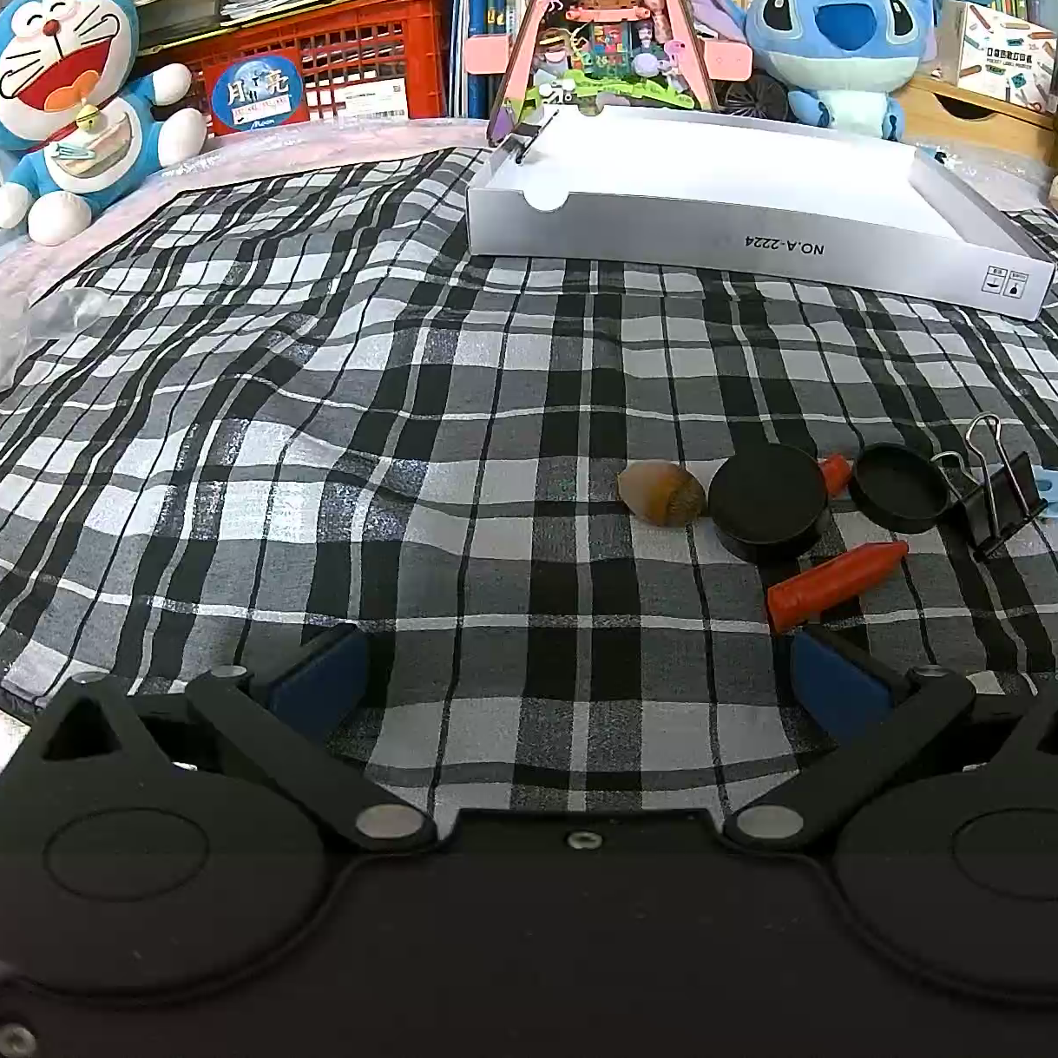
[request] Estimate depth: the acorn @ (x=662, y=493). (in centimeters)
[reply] 17.3
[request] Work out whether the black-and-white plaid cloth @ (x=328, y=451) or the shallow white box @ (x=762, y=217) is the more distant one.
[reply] shallow white box
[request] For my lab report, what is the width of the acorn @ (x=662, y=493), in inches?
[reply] 1.0
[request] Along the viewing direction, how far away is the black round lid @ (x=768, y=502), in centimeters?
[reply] 17.1
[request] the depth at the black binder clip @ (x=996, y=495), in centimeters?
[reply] 17.1
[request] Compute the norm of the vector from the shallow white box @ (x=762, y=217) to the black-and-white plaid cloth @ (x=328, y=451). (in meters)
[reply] 0.203
